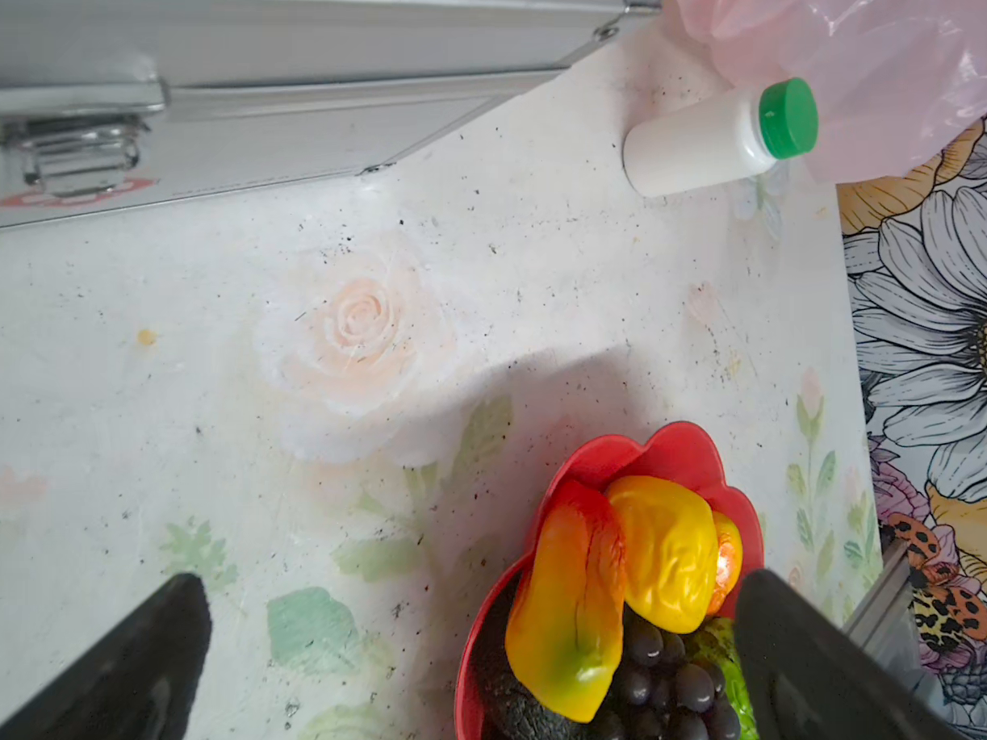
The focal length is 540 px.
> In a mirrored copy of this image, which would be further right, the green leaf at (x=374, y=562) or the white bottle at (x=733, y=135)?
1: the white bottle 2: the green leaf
2
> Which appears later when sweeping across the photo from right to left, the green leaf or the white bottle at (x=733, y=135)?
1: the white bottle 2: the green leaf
2
